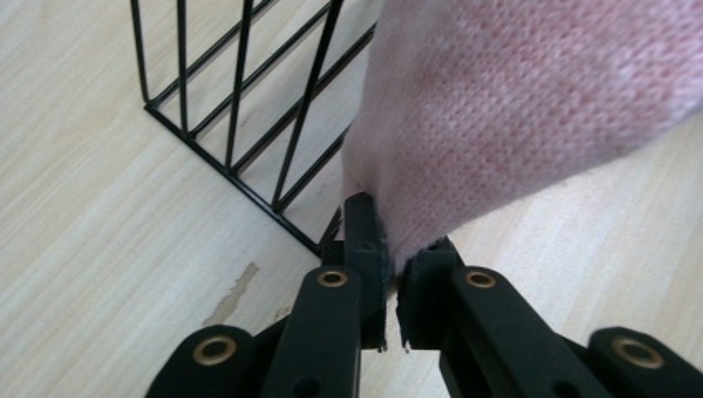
Operator: Which object lies further away from the lens, the spot at column 339, row 111 or the cloth seen at column 531, row 106?
Robot: spot at column 339, row 111
Operator: Report the depth value at the spot at column 267, row 214. I need it in inches. Just the number.
Robot: 7.6
Operator: Range to the spot at column 88, row 198? I need it in inches. Just the number.
Robot: 7.6
Operator: Report the depth value at the spot at column 58, row 148. I need it in inches. Just the number.
Robot: 7.8
Operator: What's the range from the camera to the spot at column 312, row 166? I need it in inches. Just the number.
Robot: 7.8
Operator: Estimate how far from the lens the spot at column 38, row 125 is. I need it in inches. Just the number.
Robot: 8.0
Operator: So how far is the cloth seen at column 531, row 106 from the spot at column 58, row 148? I need it in inches. Just the number.
Robot: 9.4
Operator: Need depth of the spot at column 682, row 188 from the camera. I need it in inches. Just the number.
Robot: 8.2
